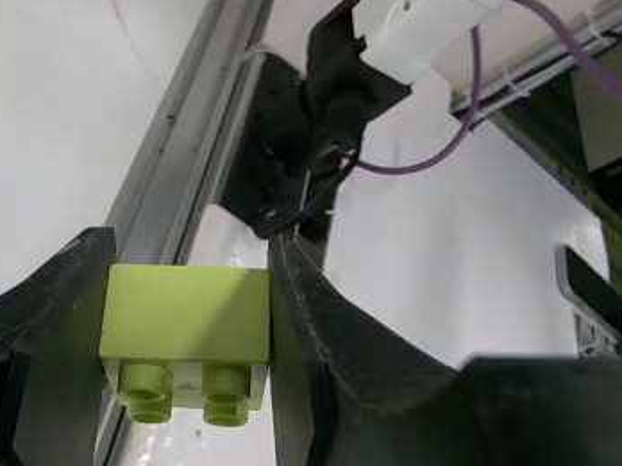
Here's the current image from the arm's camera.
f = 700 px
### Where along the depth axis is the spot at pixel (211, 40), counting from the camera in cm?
Around 65.3 cm.

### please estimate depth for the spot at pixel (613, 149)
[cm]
It's 355.2 cm away.

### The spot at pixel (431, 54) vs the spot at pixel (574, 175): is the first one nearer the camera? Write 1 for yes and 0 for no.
1

